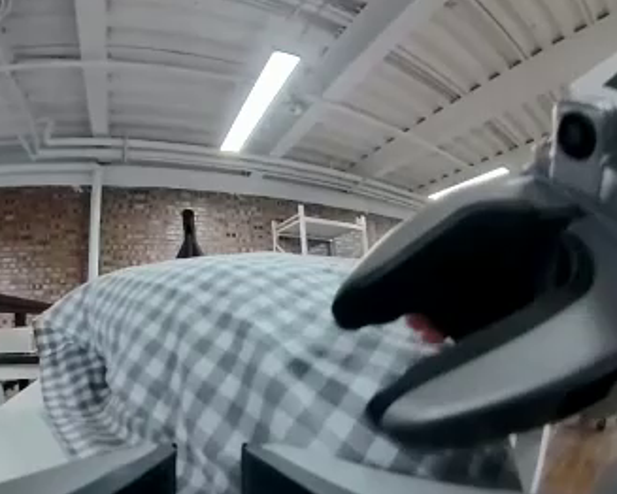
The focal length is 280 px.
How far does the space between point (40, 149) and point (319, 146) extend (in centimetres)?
322.9

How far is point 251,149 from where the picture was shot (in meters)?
3.495

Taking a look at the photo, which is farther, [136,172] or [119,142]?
[136,172]

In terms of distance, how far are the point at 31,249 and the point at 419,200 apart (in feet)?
17.330

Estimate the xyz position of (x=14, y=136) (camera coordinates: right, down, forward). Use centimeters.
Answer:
(-305.2, -146.5, 204.9)

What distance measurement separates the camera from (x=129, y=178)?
2.778m

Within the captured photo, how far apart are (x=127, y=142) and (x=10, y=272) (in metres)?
1.845

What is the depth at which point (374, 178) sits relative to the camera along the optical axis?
4249mm

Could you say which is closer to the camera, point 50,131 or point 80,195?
point 50,131

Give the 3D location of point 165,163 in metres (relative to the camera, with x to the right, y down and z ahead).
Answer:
(-1.606, -1.056, 3.070)

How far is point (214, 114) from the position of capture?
9.427ft

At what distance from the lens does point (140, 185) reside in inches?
111.71

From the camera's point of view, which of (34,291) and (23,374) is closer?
(23,374)

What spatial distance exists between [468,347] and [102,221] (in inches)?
130.50

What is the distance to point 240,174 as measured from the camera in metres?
3.607

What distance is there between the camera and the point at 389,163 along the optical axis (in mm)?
3890

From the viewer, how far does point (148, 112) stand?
257.1 cm

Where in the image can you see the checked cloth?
(221, 378)
